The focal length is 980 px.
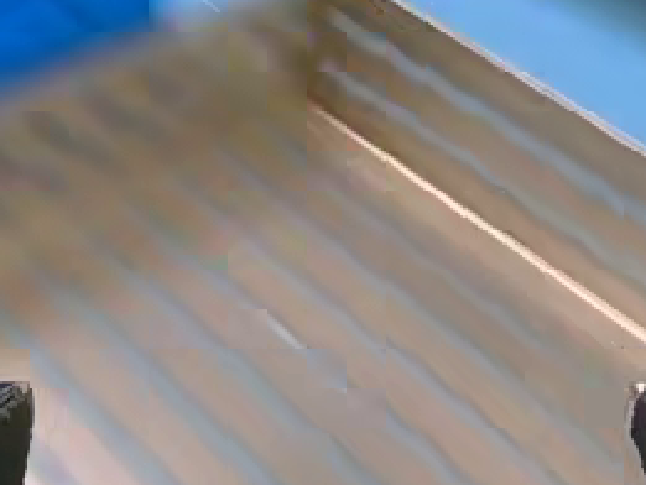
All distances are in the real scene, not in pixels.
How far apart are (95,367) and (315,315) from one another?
0.050m

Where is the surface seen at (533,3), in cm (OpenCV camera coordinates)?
(6.4, -7.4, 31.9)

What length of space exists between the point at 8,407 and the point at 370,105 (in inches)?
7.06

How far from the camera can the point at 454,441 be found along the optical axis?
19.8 cm

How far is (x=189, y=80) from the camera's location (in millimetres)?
238

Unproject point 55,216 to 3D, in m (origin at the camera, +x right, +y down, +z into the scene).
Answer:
(-0.060, -0.006, 0.215)

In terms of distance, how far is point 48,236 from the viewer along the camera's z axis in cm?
21.1

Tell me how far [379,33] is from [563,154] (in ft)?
0.183

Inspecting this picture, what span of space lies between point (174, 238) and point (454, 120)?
0.251ft

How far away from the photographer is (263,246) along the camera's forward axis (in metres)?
0.225

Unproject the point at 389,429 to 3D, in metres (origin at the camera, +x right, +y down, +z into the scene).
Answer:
(0.013, 0.038, 0.197)

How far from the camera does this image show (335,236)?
232mm

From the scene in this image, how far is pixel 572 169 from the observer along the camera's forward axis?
9.18 inches

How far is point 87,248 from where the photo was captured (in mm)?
212

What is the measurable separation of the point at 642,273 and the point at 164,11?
4.95 inches

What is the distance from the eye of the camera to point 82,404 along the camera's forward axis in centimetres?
18.5

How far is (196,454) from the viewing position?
183mm
